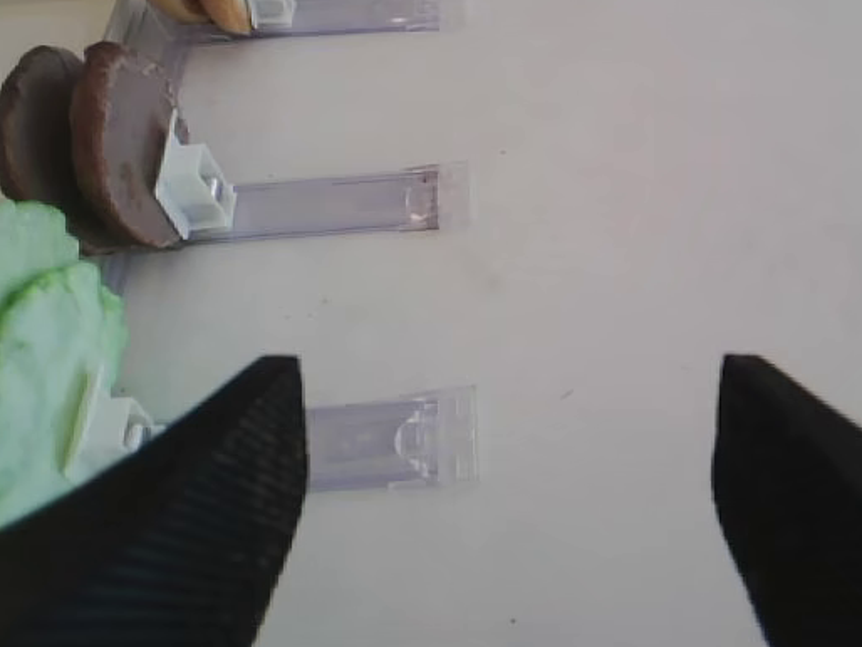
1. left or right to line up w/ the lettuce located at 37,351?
left
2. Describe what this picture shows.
A gripper's two dark jaws hover over a pale surface, with clear plastic rails holding toy-like food items such as brown patties and lettuce on the left.
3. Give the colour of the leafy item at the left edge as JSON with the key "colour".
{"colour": "light green"}
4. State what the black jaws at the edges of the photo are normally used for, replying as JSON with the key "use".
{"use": "gripping and picking up objects"}
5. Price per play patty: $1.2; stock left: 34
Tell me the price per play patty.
$1.2 per patty
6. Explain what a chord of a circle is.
A chord is a straight line segment whose two endpoints both lie on the circle.
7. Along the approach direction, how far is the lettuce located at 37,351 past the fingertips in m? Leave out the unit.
0.132
